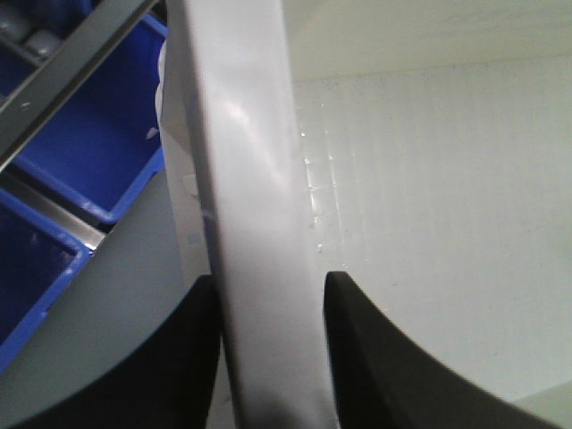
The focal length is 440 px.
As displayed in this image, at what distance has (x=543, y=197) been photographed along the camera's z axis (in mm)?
344

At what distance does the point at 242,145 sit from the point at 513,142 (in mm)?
315

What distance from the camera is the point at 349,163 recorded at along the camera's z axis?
296 mm

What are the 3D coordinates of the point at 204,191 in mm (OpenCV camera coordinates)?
(-14, -1, 90)

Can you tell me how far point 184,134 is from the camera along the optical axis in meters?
0.18

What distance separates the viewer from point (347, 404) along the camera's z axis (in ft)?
0.21

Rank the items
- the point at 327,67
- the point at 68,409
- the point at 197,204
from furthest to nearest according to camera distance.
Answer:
the point at 327,67 → the point at 197,204 → the point at 68,409

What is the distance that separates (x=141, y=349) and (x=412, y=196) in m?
0.26

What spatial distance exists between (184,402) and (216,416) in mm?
96

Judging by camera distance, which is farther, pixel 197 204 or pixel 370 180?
pixel 370 180

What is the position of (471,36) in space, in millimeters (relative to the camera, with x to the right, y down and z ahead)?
(123, -100, 278)

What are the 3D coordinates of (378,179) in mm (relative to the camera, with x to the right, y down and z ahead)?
(70, -11, 298)

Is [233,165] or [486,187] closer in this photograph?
[233,165]

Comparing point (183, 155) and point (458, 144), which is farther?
point (458, 144)

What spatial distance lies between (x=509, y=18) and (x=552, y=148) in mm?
149

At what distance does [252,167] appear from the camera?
87mm

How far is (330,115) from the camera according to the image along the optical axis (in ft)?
1.01

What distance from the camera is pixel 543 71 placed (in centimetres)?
36.6

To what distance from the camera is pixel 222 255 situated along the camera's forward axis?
87mm

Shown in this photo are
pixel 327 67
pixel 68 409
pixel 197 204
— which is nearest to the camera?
pixel 68 409

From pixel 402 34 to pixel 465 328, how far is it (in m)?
0.20

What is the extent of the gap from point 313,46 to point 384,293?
0.566ft

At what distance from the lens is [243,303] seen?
84mm
